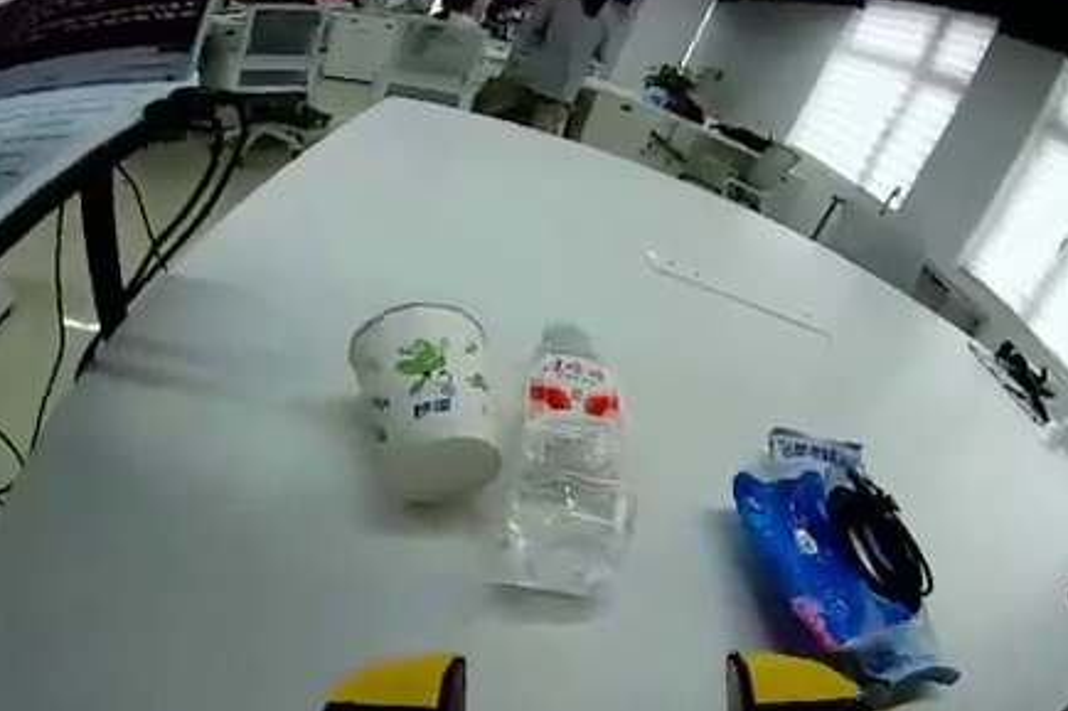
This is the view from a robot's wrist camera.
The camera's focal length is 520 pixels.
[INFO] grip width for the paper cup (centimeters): 5.9
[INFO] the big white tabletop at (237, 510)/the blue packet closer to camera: big white tabletop
